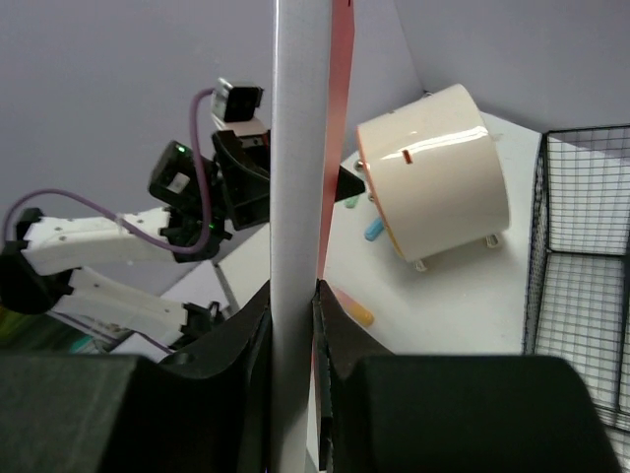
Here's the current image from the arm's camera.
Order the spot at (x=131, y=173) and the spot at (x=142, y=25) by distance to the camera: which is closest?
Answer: spot at (x=142, y=25)
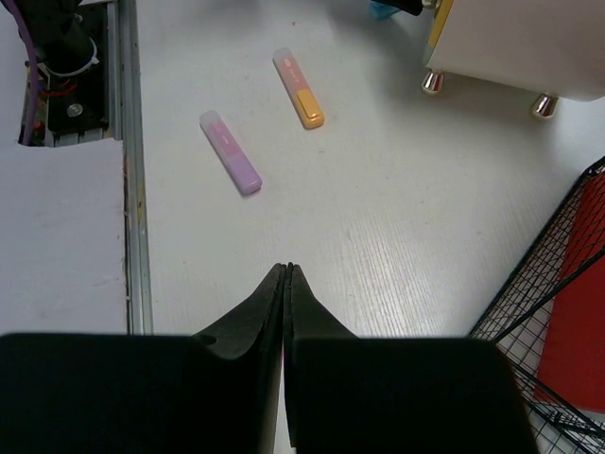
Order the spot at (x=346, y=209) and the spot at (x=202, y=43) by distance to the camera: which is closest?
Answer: spot at (x=346, y=209)
